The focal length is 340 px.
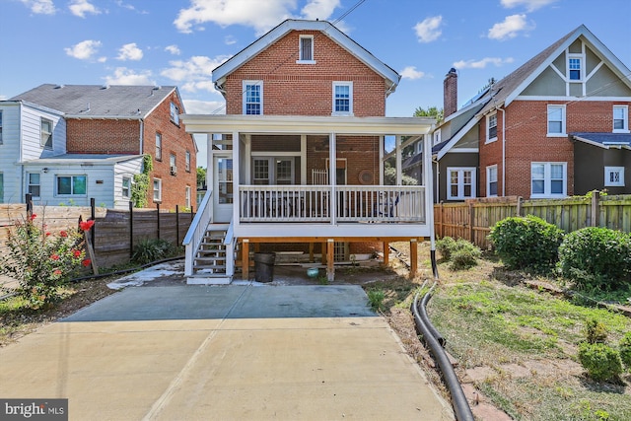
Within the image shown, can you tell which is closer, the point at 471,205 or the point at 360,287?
the point at 360,287

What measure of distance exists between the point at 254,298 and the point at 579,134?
18.8 metres

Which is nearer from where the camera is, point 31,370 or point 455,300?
point 31,370

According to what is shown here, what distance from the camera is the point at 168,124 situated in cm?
2197

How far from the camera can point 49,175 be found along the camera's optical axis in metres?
16.2

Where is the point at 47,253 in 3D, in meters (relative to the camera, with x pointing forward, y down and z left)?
(5.83, 0.75, 4.63)

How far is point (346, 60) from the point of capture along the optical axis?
12555mm

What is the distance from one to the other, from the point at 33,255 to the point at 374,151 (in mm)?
9636

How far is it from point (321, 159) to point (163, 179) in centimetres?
1373

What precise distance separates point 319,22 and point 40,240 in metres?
11.0

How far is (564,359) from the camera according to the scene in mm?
3764

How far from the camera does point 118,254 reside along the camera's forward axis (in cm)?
1025

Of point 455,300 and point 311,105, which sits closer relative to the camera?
point 455,300

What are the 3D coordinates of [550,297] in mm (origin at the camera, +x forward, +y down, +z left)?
(6203, 1597, -4327)

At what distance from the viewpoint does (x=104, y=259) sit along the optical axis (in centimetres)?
955

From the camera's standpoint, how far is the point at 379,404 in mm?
3025

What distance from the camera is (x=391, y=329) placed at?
4.96 metres

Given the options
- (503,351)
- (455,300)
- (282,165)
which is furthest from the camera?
(282,165)

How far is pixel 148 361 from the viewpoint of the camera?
3914 millimetres

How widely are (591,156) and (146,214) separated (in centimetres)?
2022

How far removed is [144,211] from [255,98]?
571 centimetres

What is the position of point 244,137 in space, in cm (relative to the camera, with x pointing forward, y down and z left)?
(1095, -237, 232)

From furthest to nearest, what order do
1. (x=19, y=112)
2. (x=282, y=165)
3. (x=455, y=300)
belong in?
(x=19, y=112), (x=282, y=165), (x=455, y=300)
